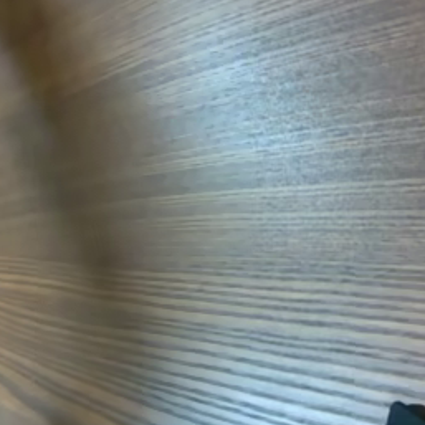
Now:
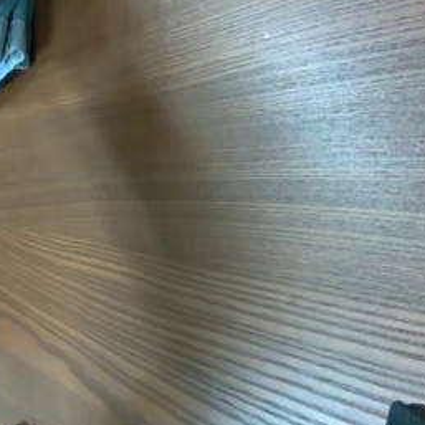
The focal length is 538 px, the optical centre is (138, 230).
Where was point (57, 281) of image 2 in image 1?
out of view
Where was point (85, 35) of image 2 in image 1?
out of view
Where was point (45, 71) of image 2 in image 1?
out of view
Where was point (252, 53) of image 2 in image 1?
[131, 52]
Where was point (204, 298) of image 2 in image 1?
[121, 298]
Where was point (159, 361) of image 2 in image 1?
[89, 367]
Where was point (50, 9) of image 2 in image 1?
out of view
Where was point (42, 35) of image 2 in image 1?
out of view
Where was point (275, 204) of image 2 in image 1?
[172, 195]
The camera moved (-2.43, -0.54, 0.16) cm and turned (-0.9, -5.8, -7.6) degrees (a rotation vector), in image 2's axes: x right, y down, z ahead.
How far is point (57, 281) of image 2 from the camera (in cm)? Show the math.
Same point in image 1: out of view, so can't triangulate
Depth by eye ≈ 53.3 cm
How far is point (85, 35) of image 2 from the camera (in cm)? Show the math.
Same point in image 1: out of view, so can't triangulate
Depth by eye ≈ 46.4 cm
